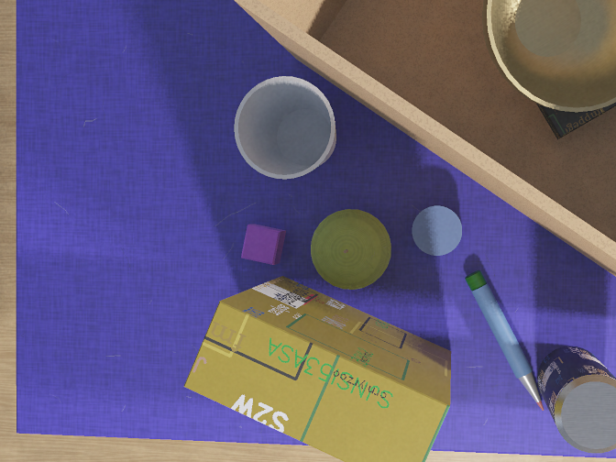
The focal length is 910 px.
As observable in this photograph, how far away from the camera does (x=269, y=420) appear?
1.829 ft

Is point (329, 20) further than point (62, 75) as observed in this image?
No

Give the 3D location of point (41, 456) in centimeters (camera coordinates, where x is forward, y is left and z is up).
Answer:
(174.4, 50.3, -42.5)

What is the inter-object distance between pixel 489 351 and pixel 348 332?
16.0cm

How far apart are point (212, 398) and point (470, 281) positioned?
0.26 metres

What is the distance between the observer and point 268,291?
66.2cm

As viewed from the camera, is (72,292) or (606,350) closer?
(606,350)

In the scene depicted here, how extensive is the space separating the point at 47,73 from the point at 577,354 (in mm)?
498

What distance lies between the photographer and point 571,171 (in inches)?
28.53

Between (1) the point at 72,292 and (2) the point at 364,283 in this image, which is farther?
(1) the point at 72,292

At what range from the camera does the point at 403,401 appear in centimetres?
54.4

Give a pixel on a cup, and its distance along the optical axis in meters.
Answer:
(285, 127), 0.759 meters

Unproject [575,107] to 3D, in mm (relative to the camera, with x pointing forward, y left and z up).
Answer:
(626, -185, 85)

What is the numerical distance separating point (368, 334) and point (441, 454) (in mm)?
1033

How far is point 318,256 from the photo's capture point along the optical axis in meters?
0.71

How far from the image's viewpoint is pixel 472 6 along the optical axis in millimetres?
734

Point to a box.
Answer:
(324, 373)

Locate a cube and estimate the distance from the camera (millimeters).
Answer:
[263, 244], 741 millimeters

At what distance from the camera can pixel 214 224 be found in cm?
77.5

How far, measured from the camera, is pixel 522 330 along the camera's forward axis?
29.02 inches

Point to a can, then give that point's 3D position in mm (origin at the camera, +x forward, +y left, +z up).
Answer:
[586, 400], at (600, -184, -112)
